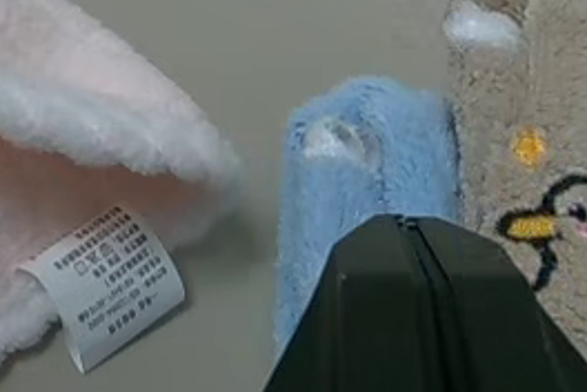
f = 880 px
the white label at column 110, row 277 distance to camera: 150mm
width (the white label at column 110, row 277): 21mm
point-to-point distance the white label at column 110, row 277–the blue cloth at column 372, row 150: 50mm
